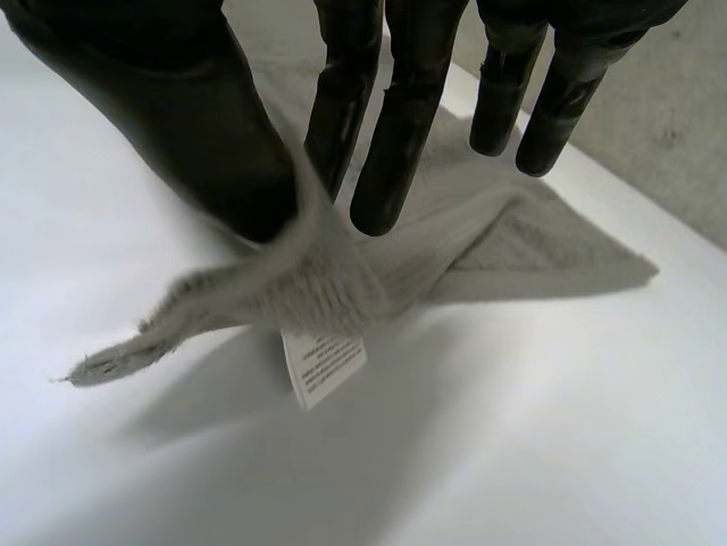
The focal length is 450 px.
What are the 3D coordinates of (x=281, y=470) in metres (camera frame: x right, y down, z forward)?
(-0.042, 0.107, 0.238)

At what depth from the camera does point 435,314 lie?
33.1cm

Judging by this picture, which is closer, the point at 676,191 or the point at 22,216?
the point at 22,216

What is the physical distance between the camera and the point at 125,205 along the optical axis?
1.107 ft

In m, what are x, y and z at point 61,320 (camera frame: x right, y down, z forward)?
(-0.180, 0.031, 0.268)

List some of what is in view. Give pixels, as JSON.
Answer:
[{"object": "white label", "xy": [324, 366]}]

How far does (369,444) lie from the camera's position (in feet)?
0.848

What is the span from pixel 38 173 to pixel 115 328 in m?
0.156

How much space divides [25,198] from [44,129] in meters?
0.081

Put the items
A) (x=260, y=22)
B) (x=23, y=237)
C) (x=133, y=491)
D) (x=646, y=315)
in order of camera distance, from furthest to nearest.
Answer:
(x=260, y=22) > (x=646, y=315) > (x=23, y=237) > (x=133, y=491)

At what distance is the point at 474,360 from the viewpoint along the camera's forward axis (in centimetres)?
31.5

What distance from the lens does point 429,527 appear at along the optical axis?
0.238 m

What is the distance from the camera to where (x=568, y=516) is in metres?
0.264

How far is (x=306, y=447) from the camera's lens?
0.249 meters

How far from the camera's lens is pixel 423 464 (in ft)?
0.852

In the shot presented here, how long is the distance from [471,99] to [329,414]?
0.525 metres

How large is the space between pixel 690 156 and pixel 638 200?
0.251 feet

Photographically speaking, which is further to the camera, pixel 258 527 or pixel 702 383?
pixel 702 383
